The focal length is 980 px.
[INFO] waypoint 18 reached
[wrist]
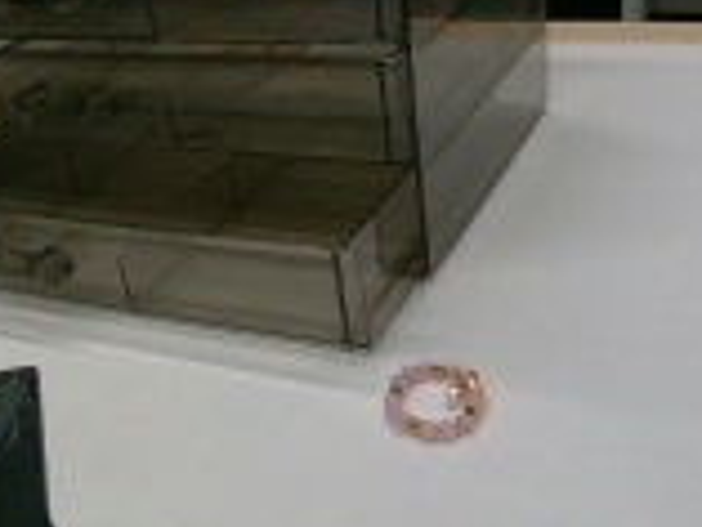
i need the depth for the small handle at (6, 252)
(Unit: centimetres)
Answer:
Around 30.4 centimeters.
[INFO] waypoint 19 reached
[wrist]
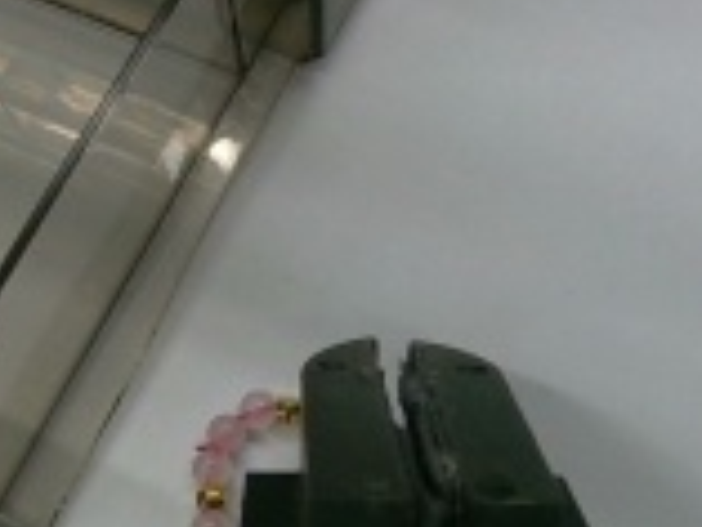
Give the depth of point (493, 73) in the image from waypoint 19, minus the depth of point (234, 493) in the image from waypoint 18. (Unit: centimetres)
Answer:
-8.7 centimeters.
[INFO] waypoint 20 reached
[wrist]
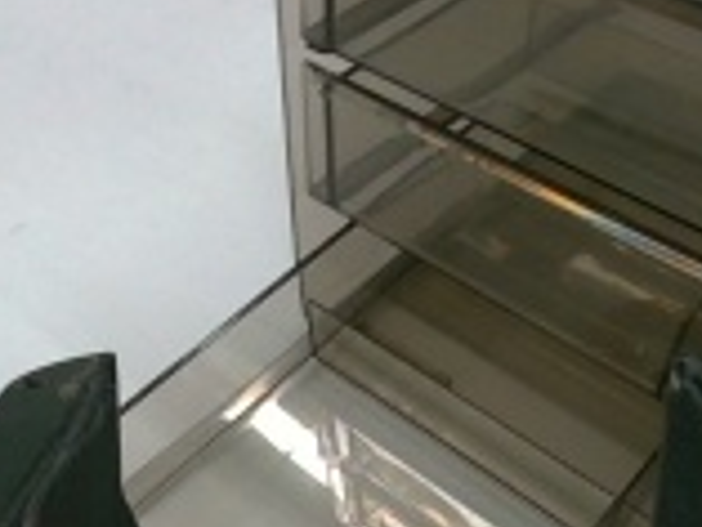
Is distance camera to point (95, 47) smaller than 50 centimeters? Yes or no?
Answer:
Yes.
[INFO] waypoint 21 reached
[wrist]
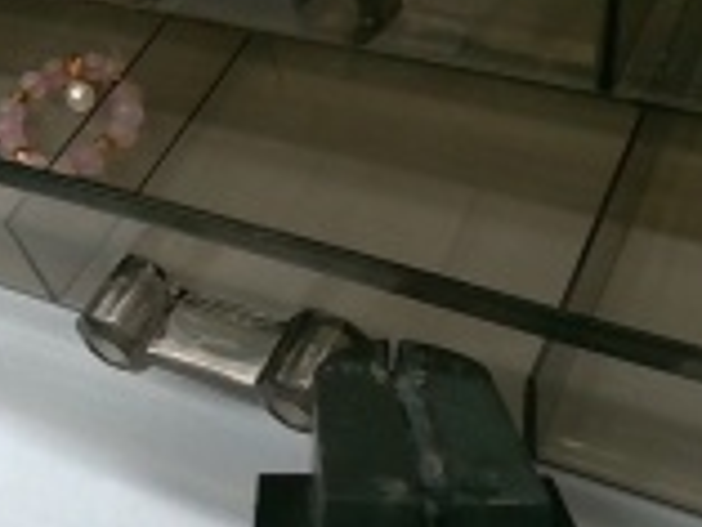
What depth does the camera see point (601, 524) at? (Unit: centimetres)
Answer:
Around 10.3 centimeters.
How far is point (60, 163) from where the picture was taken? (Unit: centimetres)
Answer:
Around 16.0 centimeters.
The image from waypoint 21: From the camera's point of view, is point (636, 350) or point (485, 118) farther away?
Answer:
Point (485, 118).
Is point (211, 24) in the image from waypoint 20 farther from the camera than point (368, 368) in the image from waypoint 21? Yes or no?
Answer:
Yes.
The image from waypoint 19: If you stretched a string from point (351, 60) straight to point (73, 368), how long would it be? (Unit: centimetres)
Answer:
Around 5.6 centimeters.
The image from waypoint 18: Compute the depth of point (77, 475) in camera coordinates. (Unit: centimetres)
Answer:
Around 23.4 centimeters.
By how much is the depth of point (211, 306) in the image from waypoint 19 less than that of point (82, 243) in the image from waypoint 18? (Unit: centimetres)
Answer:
16.9 centimeters.
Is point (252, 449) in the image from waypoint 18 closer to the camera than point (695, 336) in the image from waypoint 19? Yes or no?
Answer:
No.
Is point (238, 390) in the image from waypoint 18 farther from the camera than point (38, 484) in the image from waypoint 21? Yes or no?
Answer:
Yes.
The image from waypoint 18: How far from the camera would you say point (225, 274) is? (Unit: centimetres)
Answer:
Around 27.3 centimeters.
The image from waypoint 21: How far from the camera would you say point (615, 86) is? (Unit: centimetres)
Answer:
Around 10.0 centimeters.
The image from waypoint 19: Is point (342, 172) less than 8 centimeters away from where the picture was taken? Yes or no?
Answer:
No.
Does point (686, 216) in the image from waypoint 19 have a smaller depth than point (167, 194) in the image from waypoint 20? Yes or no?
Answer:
Yes.
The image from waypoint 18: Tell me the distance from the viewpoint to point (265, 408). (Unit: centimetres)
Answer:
Around 24.9 centimeters.
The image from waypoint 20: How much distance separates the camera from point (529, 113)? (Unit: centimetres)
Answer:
Around 14.7 centimeters.
